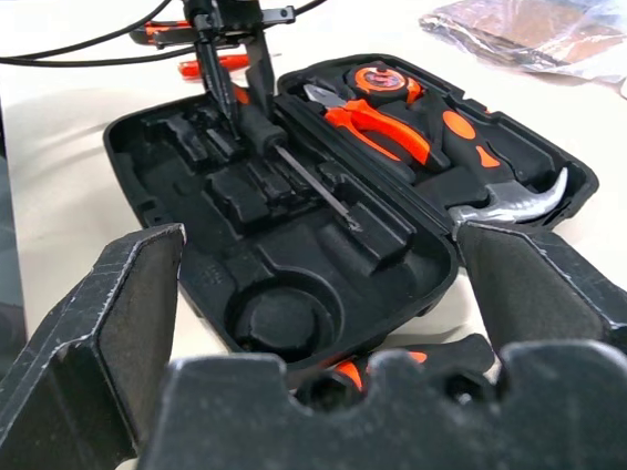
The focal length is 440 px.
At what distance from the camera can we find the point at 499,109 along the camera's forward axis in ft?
1.449

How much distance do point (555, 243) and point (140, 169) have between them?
0.288 m

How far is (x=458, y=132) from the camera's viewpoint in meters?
0.343

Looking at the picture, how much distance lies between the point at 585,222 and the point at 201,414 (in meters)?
0.349

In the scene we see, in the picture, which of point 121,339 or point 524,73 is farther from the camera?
point 524,73

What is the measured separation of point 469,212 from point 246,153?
159 millimetres

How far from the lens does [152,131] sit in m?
0.326

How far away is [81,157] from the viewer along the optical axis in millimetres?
326

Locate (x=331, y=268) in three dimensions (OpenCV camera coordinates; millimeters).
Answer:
(10, 19, 249)

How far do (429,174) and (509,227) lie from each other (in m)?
0.245

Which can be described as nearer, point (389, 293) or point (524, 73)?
point (389, 293)

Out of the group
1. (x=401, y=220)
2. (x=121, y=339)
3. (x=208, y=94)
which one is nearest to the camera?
(x=121, y=339)

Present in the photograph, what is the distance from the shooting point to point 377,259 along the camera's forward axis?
259 mm

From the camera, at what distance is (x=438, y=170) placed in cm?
31.8

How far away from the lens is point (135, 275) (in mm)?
69

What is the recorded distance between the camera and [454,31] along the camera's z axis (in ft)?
1.696

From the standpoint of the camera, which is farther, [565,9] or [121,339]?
[565,9]

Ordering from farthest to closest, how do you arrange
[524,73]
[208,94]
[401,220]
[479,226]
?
[524,73]
[208,94]
[401,220]
[479,226]

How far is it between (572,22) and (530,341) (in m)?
0.580

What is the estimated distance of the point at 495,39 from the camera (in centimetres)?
49.0

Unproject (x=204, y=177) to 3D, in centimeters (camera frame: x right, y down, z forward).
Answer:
(-7.8, -4.1, 31.0)

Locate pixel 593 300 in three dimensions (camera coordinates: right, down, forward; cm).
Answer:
(3.8, 0.9, 6.2)

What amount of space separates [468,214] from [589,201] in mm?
124
